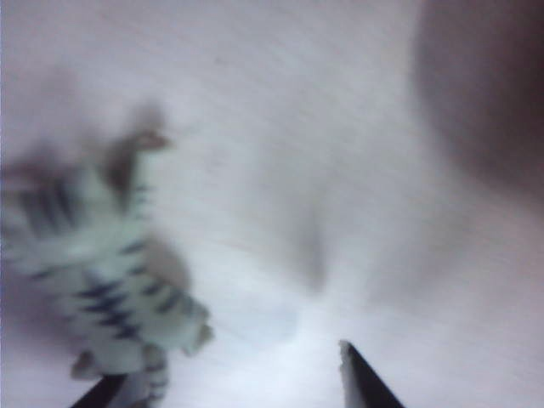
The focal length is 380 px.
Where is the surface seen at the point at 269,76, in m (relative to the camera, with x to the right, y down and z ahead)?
(-0.002, -0.028, 0.084)

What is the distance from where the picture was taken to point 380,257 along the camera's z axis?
0.369 ft

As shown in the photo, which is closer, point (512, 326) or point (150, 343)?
point (150, 343)

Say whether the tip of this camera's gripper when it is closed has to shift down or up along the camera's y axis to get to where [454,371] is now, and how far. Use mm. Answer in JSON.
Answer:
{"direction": "down", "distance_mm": 24}

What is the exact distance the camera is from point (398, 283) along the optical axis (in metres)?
0.119

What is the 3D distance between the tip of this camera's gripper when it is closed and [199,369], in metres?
0.023

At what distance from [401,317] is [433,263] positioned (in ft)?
0.069

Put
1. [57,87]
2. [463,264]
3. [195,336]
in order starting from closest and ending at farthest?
[57,87], [195,336], [463,264]

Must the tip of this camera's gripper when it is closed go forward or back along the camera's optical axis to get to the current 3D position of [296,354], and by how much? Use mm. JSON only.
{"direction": "forward", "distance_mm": 24}

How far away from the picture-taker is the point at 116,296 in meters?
0.082

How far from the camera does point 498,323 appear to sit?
139mm

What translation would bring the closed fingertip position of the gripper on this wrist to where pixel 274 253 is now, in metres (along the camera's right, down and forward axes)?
(0.008, -0.025, 0.008)

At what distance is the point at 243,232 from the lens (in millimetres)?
97

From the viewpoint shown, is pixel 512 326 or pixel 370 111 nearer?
pixel 370 111

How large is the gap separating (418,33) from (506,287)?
9.3 cm

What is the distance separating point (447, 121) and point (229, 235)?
63 millimetres

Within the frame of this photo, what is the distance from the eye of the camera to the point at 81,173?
0.257ft

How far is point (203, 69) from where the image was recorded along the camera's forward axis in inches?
3.13

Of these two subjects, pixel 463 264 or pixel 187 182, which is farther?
pixel 463 264

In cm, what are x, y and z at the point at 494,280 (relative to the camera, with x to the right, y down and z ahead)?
(7.2, 2.5, 13.0)

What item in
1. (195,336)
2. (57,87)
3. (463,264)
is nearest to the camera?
(57,87)

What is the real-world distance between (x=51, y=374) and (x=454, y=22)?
131 millimetres

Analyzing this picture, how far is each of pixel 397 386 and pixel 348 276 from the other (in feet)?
0.182

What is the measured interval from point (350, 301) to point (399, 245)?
2.2 centimetres

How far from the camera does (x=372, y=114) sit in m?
0.094

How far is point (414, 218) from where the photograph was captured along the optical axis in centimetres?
11.0

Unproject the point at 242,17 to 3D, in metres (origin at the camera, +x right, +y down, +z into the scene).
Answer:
(-0.007, -0.038, 0.078)
